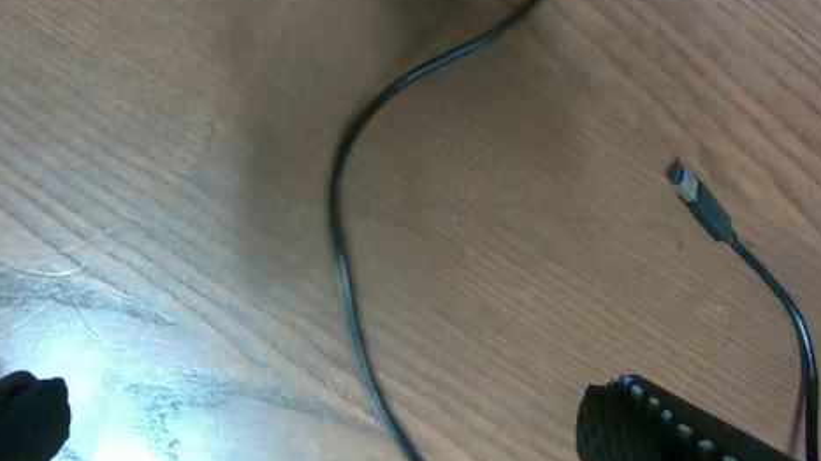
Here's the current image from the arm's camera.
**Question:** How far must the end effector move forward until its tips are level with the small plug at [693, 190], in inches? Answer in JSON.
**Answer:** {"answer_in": 7.2}

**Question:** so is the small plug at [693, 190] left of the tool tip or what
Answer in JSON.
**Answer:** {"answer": false}

